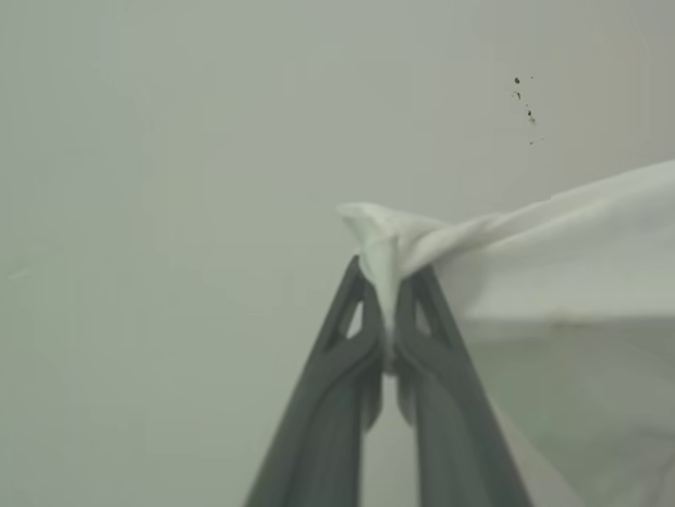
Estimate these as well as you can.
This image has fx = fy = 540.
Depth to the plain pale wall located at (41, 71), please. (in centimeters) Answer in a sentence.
The z-distance from the camera to the plain pale wall located at (41, 71) is 42.2 centimeters.
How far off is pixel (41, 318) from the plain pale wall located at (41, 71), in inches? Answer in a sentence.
Measured in 3D, the distance from the plain pale wall located at (41, 71) to pixel (41, 318) is 7.3 inches.
